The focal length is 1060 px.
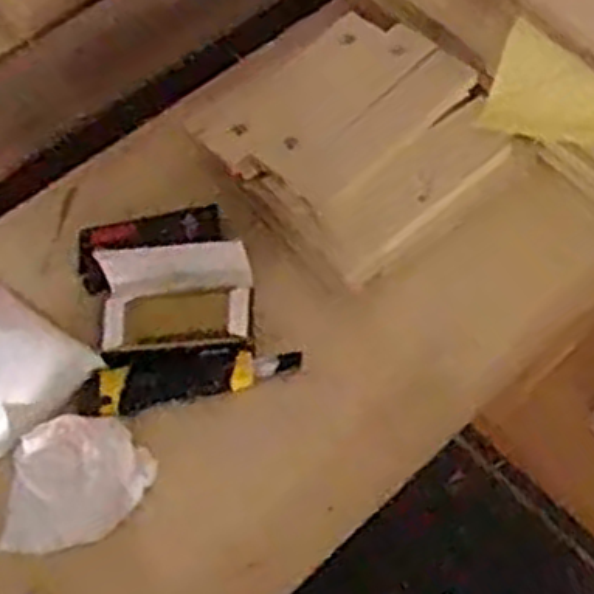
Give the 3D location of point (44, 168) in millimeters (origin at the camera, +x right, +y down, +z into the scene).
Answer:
(-256, -132, 1105)

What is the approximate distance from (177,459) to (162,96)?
0.45 meters

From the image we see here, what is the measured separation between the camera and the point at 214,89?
1.02 meters

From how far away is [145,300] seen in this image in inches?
35.39

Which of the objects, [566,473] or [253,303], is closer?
[566,473]

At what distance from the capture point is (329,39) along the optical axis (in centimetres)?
95.7

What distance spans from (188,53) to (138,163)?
0.686 ft

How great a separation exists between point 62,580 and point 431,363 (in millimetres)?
316

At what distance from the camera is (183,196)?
944mm

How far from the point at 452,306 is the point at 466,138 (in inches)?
5.82

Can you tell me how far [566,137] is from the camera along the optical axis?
2.811 ft

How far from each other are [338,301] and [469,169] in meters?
0.16

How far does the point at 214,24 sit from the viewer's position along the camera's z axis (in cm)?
112.8

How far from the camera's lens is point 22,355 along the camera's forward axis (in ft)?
2.87

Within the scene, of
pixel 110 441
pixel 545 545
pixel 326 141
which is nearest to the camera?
pixel 545 545

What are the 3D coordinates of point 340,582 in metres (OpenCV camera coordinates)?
(0.032, 0.201, 0.778)

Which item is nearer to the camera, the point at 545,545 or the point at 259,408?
the point at 545,545

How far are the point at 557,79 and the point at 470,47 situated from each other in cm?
10.8

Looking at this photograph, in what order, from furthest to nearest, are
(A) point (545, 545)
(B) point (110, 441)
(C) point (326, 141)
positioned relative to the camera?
(C) point (326, 141), (B) point (110, 441), (A) point (545, 545)

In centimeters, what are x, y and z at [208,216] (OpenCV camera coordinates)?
(-7.6, -7.1, 93.4)

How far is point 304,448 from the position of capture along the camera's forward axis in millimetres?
841

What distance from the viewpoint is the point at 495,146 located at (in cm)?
89.1

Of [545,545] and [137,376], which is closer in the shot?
[545,545]
